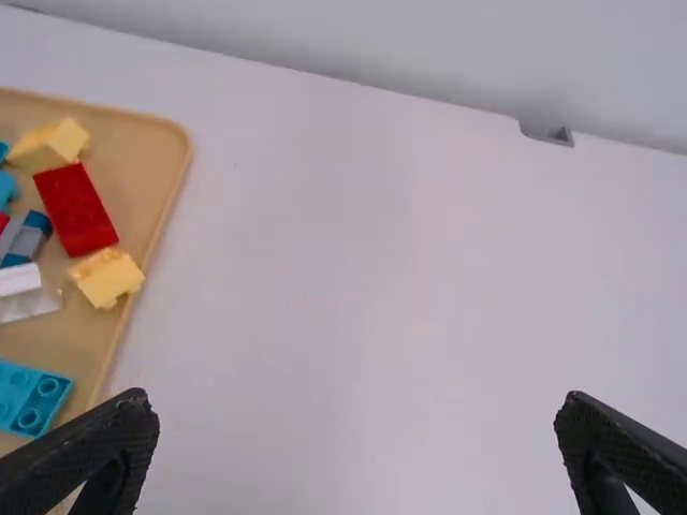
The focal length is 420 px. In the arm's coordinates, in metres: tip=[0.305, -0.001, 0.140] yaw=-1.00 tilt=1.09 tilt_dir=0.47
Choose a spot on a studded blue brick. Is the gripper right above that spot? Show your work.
Studded blue brick: pixel (32, 400)
Spot straight below the gripper: (295, 503)
Offset right in the picture ≈ -0.143 m
Offset up in the picture ≈ 0.042 m
Picture right, in the arm's axes = (cos(yaw), sin(yaw)) = (cos(-1.00), sin(-1.00)) = (0.540, -0.841)
Picture up, in the arm's axes = (-sin(yaw), cos(yaw)) = (0.841, 0.540)
Move = offset right × picture right + offset up × picture up = -0.143 × (0.540, -0.841) + 0.042 × (0.841, 0.540) = (-0.042, 0.143) m
New position = tip + move = (0.305, -0.001) + (-0.042, 0.143) = (0.263, 0.142) m
Length of the move = √((-0.042)² + 0.143²) = 0.149 m
Lined up (within 0.02 m)? 0.149 ≥ 0.02, so no
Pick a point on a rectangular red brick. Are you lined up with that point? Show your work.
Rectangular red brick: pixel (75, 209)
Spot straight below the gripper: (295, 503)
Offset right in the picture ≈ -0.163 m
Offset up in the picture ≈ 0.165 m
Picture right, in the arm's axes = (cos(yaw), sin(yaw)) = (cos(-1.00), sin(-1.00)) = (0.540, -0.841)
Picture up, in the arm's axes = (-sin(yaw), cos(yaw)) = (0.841, 0.540)
Move = offset right × picture right + offset up × picture up = -0.163 × (0.540, -0.841) + 0.165 × (0.841, 0.540) = (0.051, 0.226) m
New position = tip + move = (0.305, -0.001) + (0.051, 0.226) = (0.356, 0.225) m
Length of the move = √(0.051² + 0.226²) = 0.232 m
Lined up (within 0.02 m)? 0.232 ≥ 0.02, so no
